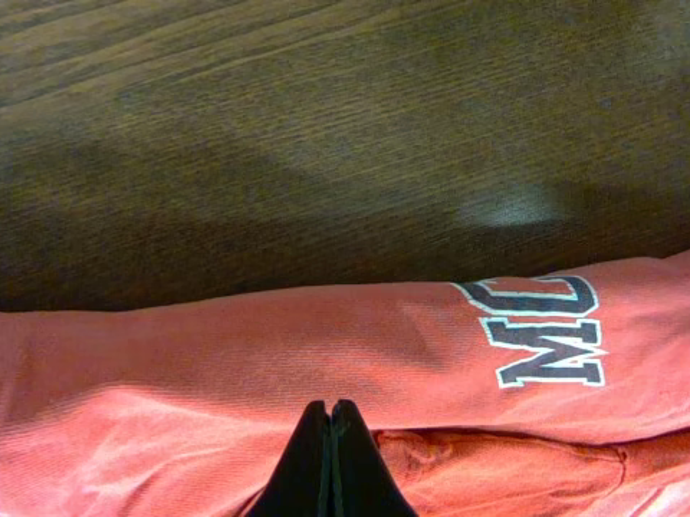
(1) What depth would a depth sensor at the camera report for the spot at (28, 184)? A rough figure will do.
Solution: Close to 12 cm.
(2) Tell me the distance between the spot at (542, 402) and the spot at (40, 431). A rough figure will do.
Solution: Roughly 15 cm in a straight line.
(3) How far does the spot at (355, 76) lie from the point of view of this shot? A rough figure will do.
Solution: The spot at (355, 76) sits about 14 cm away.
(4) whether the spot at (40, 431) is farther from the viewer than the spot at (656, 68)
Solution: no
(5) Along the viewing direction, how far away is the spot at (255, 223)? A rough figure will do.
Solution: I'd say 14 cm.
(6) Distance from camera to the spot at (542, 402): does it exceed 31 cm?
Solution: no
